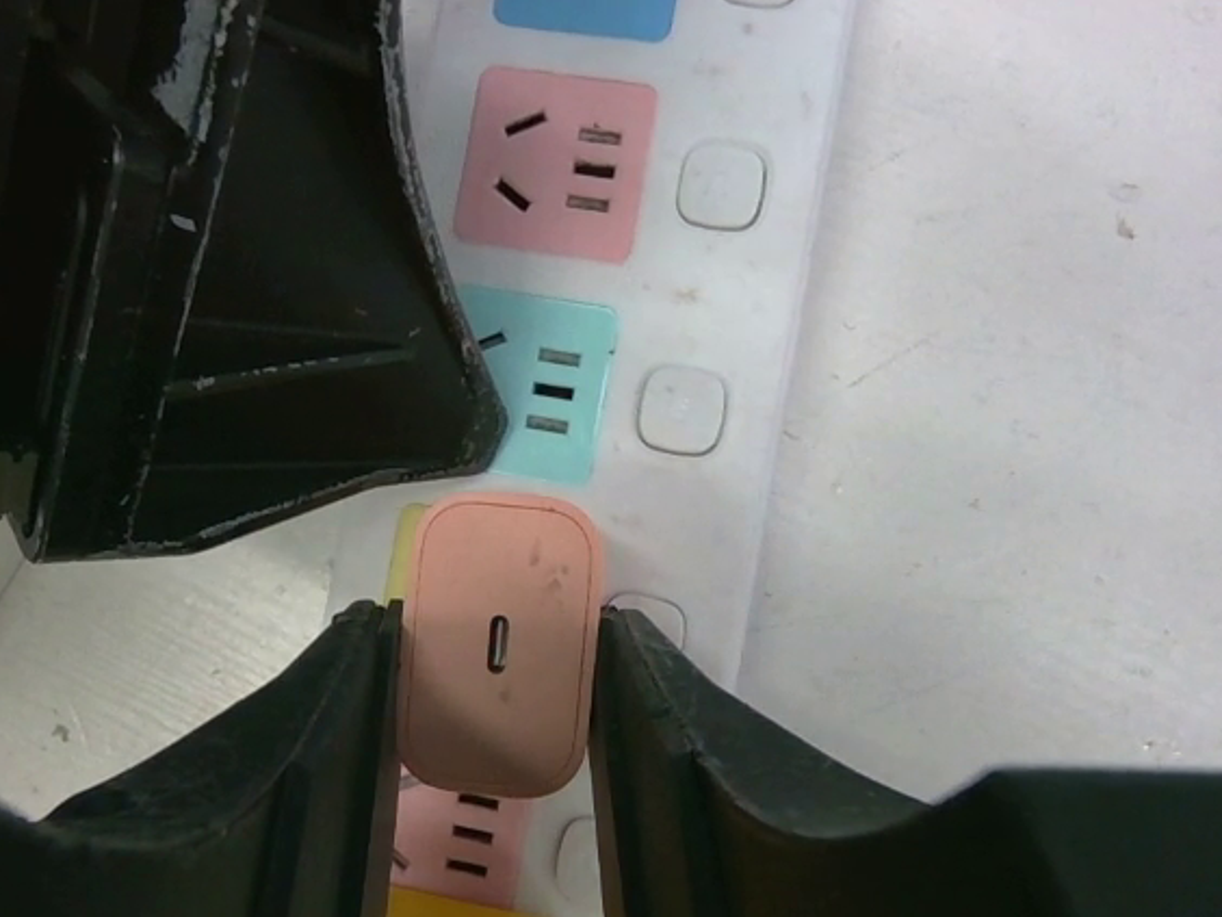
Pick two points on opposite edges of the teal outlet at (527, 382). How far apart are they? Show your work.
Physical size ~ 3.3 cm
Opposite edges: (512, 475), (541, 298)
Size in the image = sqrt((541 - 512)**2 + (475 - 298)**2) = 179 px
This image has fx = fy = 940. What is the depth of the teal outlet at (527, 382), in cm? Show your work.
Depth = focal length * physical size / size in the image = 940 * 3.3 / 179 = 17.3 cm
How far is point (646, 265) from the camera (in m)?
0.173
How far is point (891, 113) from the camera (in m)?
0.197
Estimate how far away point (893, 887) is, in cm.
4.3
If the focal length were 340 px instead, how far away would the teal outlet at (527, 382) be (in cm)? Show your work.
Depth = focal length * physical size / size in the image = 340 * 3.3 / 179 = 6.3 cm
